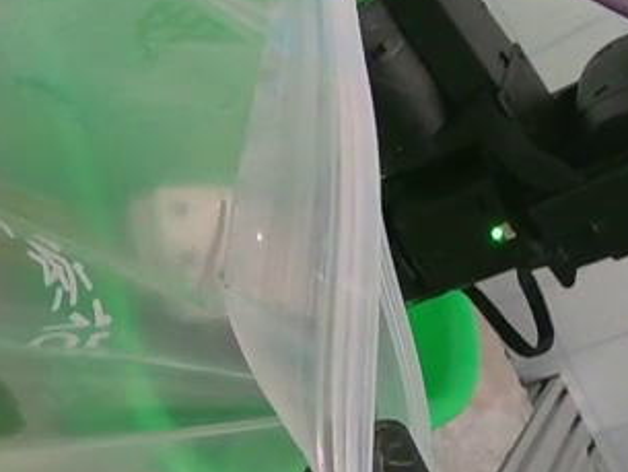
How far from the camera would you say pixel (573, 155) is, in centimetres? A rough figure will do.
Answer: Close to 27 centimetres.
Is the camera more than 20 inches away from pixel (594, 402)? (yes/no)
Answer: Yes
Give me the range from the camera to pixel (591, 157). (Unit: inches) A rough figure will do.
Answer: About 10 inches.
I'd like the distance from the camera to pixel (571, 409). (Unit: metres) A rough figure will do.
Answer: 0.78 metres from the camera.
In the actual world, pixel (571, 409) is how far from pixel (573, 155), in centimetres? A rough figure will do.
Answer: Somewhere around 57 centimetres.
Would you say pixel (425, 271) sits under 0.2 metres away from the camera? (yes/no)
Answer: No
